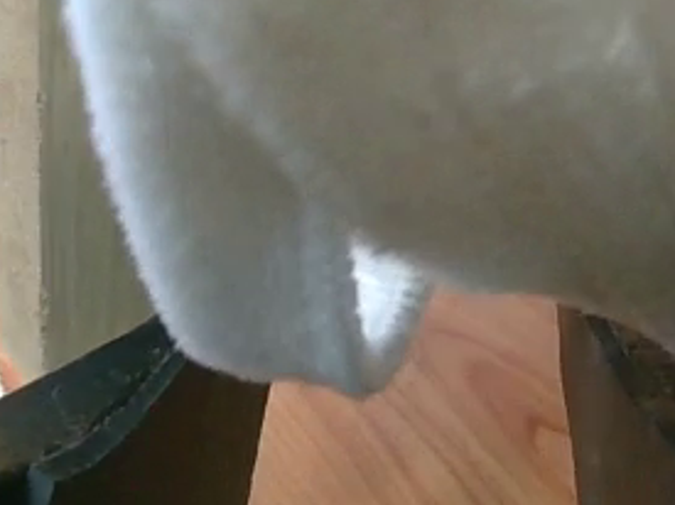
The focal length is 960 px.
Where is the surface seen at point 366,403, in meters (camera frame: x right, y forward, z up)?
(0.008, 0.229, -0.035)

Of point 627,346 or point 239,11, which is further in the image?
point 627,346

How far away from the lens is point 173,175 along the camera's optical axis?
74 mm

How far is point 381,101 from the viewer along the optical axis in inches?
2.75

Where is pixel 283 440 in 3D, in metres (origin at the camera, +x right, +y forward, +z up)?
(-0.011, 0.224, -0.042)

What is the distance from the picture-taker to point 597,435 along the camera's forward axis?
0.364 feet

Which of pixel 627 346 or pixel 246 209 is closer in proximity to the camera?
pixel 246 209

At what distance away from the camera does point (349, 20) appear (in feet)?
0.21

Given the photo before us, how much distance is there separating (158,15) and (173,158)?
1.1cm

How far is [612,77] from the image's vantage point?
0.07m

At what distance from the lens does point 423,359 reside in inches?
9.31

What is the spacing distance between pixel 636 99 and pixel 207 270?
1.45 inches

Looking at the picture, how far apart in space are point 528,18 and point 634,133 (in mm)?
12

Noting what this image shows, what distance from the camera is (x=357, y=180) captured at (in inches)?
2.95

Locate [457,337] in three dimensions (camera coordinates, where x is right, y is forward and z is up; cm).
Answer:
(3.0, 24.0, -2.1)

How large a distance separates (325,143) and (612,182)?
22mm

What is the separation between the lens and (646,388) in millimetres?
90

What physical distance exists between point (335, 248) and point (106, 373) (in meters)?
0.03

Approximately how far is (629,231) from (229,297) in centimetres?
3.4

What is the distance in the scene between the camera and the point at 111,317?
0.14 m
